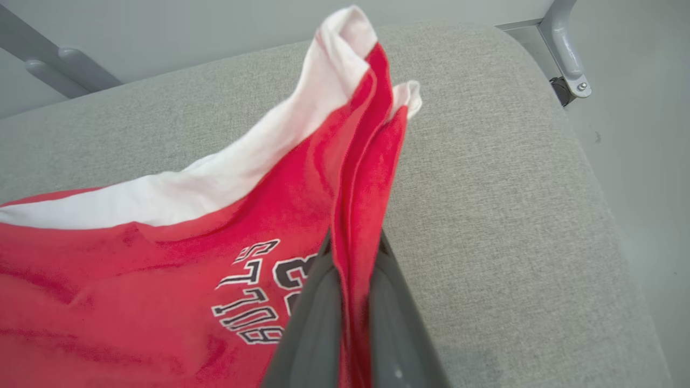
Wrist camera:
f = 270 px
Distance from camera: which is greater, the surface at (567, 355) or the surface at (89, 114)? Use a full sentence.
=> Between the surface at (89, 114) and the surface at (567, 355), the one that lies farther from the camera is the surface at (89, 114).
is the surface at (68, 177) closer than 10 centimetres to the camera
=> no
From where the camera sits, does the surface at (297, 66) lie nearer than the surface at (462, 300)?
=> no
